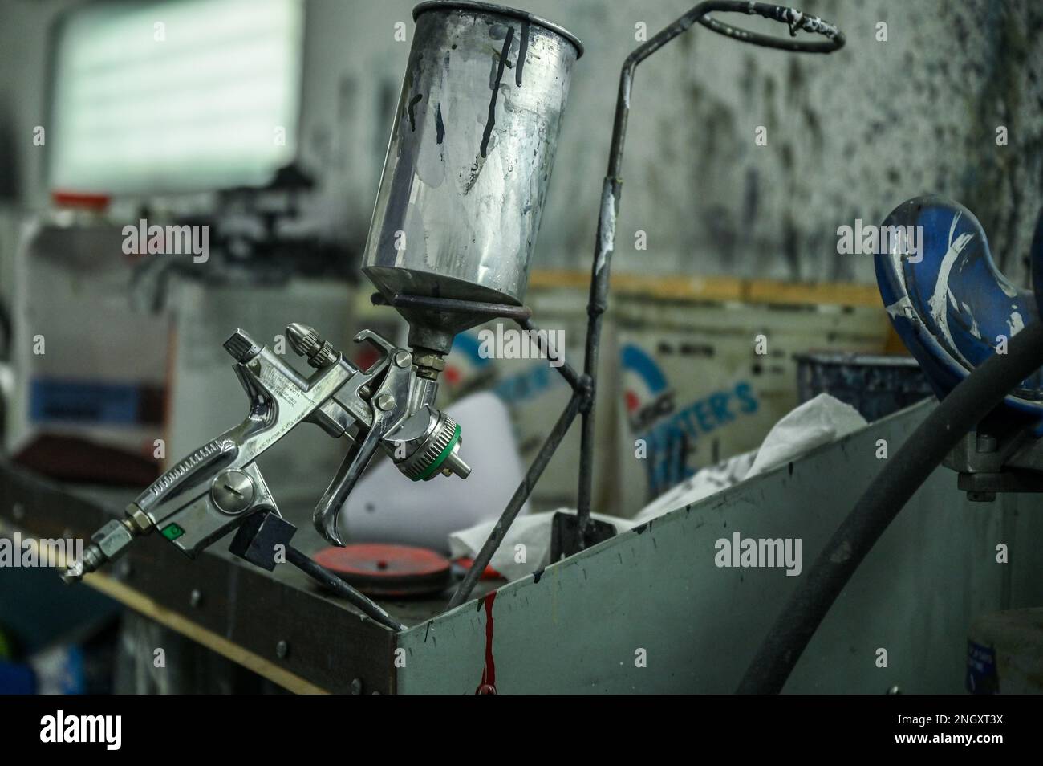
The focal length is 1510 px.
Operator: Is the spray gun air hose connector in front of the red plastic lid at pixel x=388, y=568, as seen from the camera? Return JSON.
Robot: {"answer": true}
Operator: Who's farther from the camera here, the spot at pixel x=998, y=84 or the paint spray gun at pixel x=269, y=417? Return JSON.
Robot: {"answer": "spot at pixel x=998, y=84"}
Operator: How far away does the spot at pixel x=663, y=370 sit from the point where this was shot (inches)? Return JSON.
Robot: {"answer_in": 45.7}
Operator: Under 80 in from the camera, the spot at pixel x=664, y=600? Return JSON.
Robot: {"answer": true}
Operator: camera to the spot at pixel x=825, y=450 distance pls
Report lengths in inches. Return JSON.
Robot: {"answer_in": 32.6}
